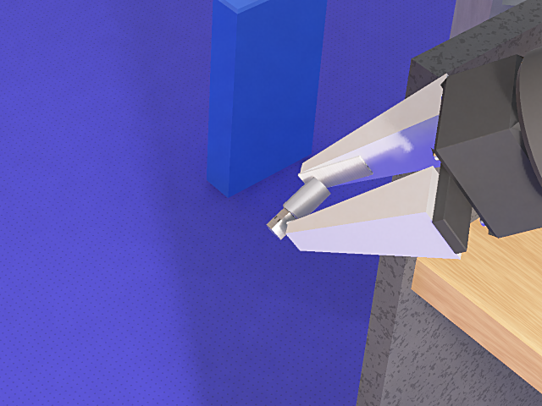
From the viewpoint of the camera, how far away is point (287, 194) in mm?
2064

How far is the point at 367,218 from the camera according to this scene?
58.3cm

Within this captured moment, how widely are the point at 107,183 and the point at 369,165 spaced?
1.458 metres

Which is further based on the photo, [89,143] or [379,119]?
[89,143]

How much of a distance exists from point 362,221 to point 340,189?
1.496 meters

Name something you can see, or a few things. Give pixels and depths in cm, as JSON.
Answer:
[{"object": "plug", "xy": [299, 205], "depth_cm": 63.1}]

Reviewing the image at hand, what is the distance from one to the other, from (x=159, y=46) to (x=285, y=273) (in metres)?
0.577

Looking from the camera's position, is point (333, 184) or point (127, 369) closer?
point (333, 184)

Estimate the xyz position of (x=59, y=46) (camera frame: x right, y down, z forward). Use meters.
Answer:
(-0.360, -0.266, 2.307)

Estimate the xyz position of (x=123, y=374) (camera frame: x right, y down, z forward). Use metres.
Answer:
(-0.195, 0.226, 1.783)

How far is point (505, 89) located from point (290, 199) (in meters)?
0.124

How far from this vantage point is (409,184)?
57.9 cm

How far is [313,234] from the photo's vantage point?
609 mm

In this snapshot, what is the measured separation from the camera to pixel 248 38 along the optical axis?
186.3cm

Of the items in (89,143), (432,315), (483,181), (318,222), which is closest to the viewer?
(483,181)

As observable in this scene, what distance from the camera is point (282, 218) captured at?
24.87 inches

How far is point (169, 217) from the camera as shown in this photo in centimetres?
201.0

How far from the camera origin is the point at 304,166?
0.644 metres
